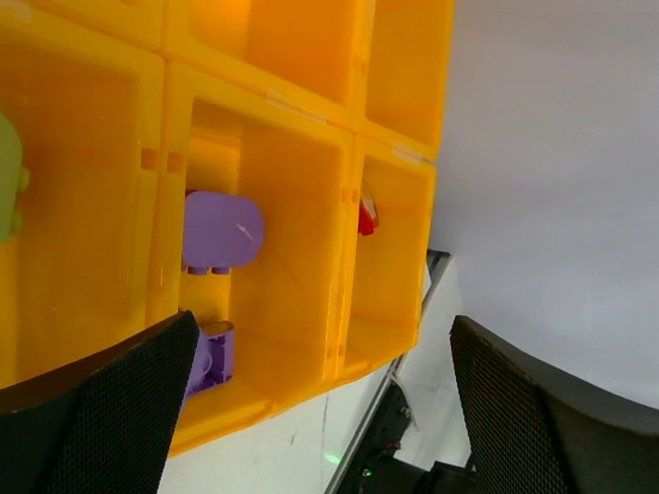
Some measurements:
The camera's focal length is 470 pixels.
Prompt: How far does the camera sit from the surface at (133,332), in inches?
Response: Roughly 6.2 in.

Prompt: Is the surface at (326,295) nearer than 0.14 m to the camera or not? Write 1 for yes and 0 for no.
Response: 0

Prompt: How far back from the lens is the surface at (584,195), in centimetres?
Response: Roughly 44.0 cm.

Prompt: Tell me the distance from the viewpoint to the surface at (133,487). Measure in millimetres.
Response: Approximately 104 mm.

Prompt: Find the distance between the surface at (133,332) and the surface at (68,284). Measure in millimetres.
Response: Just about 37 mm.

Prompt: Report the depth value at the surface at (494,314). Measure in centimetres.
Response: Roughly 64.0 cm.

